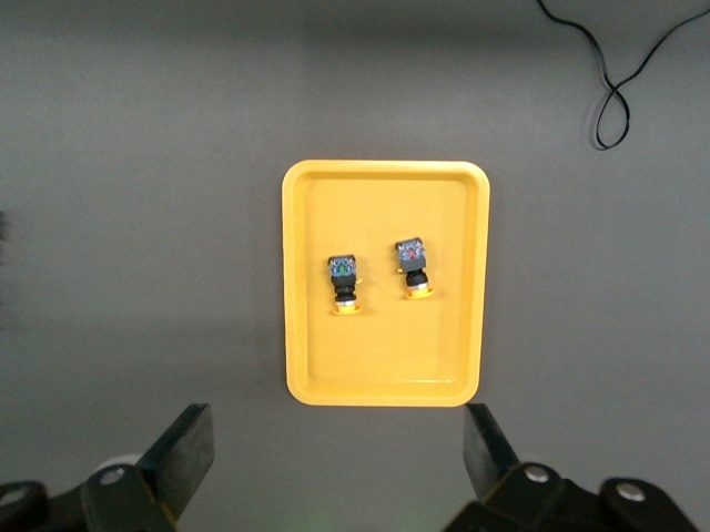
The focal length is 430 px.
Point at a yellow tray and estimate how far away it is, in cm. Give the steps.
Location: (405, 351)
Endpoints: (383, 405), (385, 161)
Span in pixels = √((385 - 383)² + (405 - 161)²) = 244 px
Actual span ≈ 33.3 cm
Distance = focal length · actual span / span in pixels = 430 · 33.3 / 244 = 58.7 cm
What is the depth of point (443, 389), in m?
0.611
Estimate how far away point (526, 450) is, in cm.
63.8
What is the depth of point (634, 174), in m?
0.567
